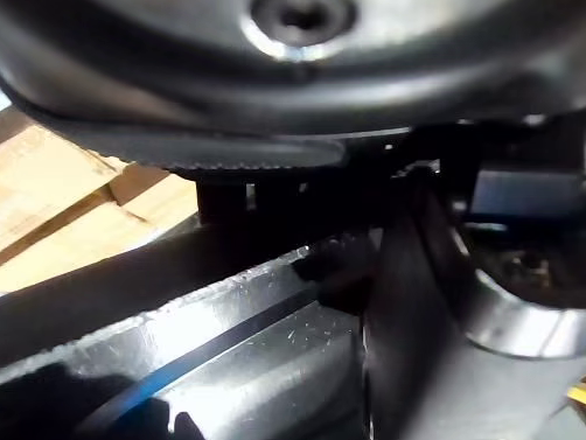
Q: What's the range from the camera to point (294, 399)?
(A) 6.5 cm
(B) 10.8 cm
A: B
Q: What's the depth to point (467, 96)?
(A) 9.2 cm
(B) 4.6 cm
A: B
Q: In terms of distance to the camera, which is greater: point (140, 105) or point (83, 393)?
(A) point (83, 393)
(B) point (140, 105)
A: A
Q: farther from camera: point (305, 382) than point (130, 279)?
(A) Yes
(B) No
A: A
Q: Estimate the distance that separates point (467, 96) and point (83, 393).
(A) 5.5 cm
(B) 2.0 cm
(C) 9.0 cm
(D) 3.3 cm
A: C
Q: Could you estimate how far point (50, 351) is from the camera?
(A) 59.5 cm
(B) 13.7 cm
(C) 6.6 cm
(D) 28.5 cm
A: C
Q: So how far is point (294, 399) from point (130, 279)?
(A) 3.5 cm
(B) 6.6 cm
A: B
